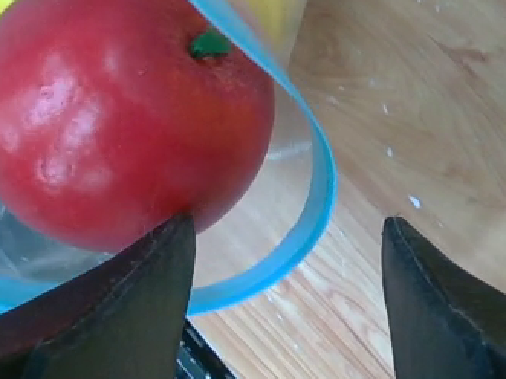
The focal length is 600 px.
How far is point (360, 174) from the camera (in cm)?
29.2
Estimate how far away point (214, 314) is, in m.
0.323
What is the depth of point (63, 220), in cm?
14.3
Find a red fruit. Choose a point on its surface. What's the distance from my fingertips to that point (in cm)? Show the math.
Where the fingertips would meet: at (286, 231), depth ≈ 14.9 cm
Red fruit: at (107, 133), depth ≈ 13.5 cm
Forward = object depth - fingertip depth = 13.5 - 14.9 = -1.4 cm
Right of the fingertips ≈ -4.0 cm
Down from the fingertips ≈ -2.4 cm
Distance = sqrt(forward^2 + right^2 + down^2) = sqrt((-1.4)^2 + (-4.0)^2 + (-2.4)^2) = 4.9 cm
